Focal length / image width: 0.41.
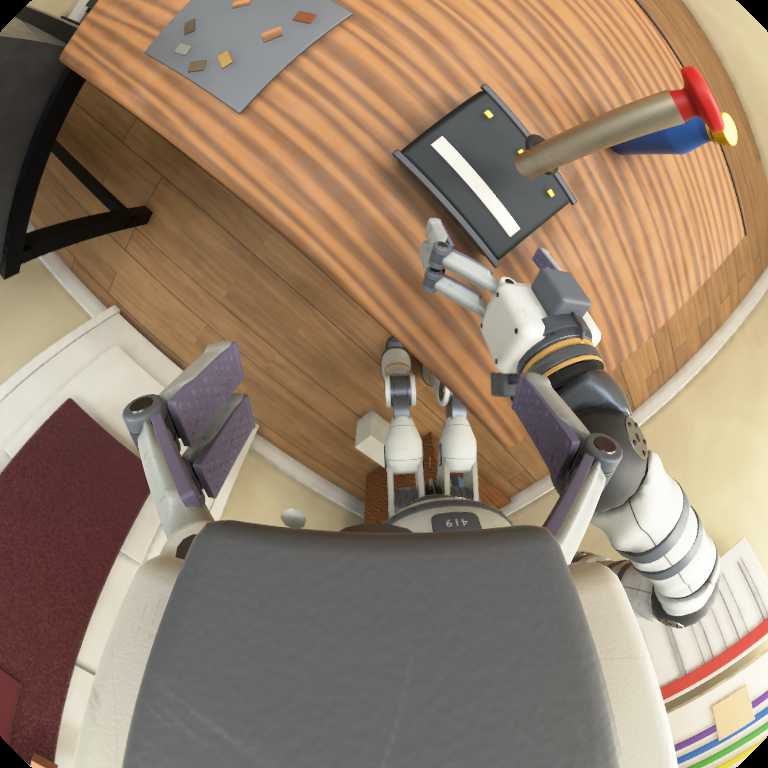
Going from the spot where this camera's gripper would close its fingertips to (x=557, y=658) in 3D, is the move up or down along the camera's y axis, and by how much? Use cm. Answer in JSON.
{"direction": "down", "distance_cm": 1.5}

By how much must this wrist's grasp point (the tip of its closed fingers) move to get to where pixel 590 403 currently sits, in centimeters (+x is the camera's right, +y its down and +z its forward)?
(13.1, 1.0, 3.5)

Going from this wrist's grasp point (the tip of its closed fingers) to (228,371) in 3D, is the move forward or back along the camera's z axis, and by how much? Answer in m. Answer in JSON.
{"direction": "back", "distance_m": 0.018}

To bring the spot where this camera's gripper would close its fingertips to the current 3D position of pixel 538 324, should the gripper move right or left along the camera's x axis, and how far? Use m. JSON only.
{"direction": "right", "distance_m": 0.104}

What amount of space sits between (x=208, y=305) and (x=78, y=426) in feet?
2.374

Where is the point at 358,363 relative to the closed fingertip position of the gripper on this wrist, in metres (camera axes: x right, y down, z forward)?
(-0.106, -0.088, 1.185)

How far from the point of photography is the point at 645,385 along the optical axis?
1.390 metres

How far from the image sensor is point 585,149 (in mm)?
131

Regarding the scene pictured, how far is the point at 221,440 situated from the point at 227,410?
0.016 m

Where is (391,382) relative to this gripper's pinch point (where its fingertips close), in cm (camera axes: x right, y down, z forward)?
(2.3, -0.6, 75.9)

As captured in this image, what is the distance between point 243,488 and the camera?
1.281 m

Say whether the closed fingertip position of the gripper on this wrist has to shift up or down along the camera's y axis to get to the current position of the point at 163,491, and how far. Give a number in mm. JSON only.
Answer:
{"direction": "down", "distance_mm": 21}

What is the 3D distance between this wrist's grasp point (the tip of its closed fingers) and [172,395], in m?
0.082

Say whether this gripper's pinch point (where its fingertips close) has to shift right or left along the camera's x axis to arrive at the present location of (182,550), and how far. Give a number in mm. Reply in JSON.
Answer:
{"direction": "left", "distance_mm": 32}

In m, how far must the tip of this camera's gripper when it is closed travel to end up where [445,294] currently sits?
0.155

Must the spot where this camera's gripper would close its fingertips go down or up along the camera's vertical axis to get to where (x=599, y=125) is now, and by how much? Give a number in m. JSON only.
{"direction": "up", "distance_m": 0.156}

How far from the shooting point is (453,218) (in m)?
0.291

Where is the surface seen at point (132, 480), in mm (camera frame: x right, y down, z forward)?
(-800, 307, 741)

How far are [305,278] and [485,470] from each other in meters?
1.378

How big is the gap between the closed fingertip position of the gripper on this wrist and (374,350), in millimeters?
1163
